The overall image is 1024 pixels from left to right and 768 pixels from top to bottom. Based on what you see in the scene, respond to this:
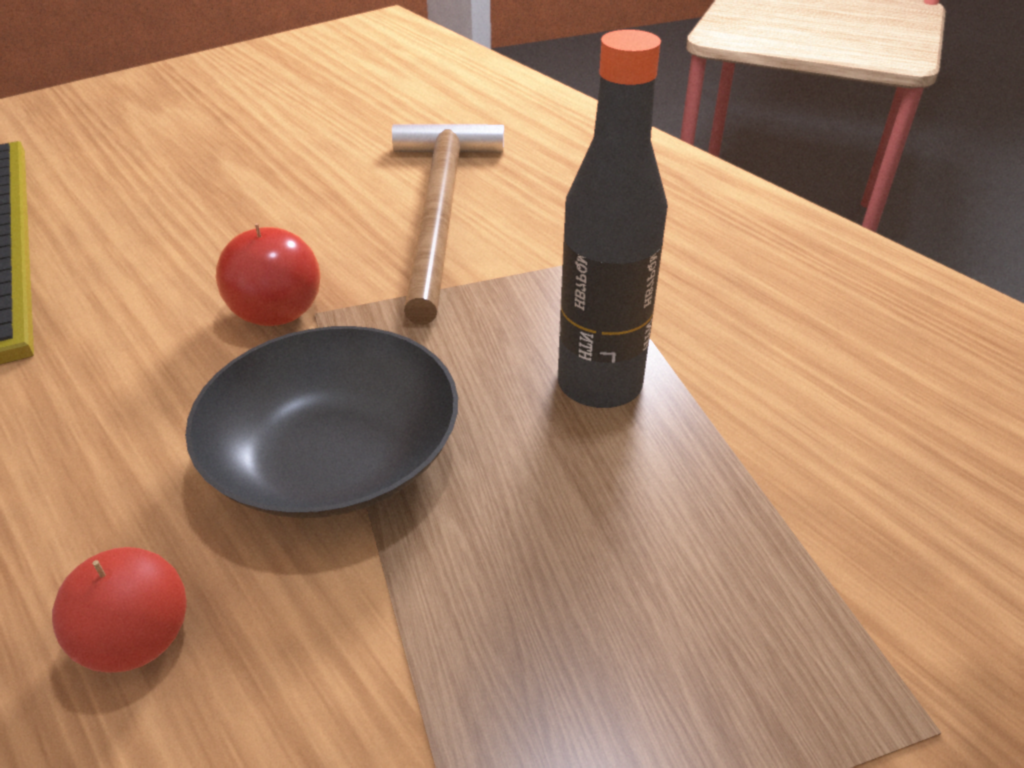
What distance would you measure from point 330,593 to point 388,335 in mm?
180

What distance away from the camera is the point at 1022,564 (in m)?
0.463

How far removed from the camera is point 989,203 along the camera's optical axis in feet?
6.531

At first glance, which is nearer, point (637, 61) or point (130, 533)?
point (637, 61)

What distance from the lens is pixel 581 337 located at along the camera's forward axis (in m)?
0.523

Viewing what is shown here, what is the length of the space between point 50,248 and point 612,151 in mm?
518

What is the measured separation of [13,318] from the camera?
24.09 inches

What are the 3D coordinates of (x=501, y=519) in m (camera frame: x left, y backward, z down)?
(0.006, -0.486, 0.079)

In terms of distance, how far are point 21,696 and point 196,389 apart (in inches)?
8.87

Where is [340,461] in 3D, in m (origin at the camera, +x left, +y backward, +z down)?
(0.107, -0.515, 0.048)

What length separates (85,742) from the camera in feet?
1.277

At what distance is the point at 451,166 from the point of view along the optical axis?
2.519ft

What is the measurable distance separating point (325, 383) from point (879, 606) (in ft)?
1.189

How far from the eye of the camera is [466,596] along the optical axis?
0.446 m

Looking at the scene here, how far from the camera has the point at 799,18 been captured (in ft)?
5.295

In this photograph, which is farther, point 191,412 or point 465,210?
point 465,210

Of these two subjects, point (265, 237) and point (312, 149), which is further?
point (312, 149)
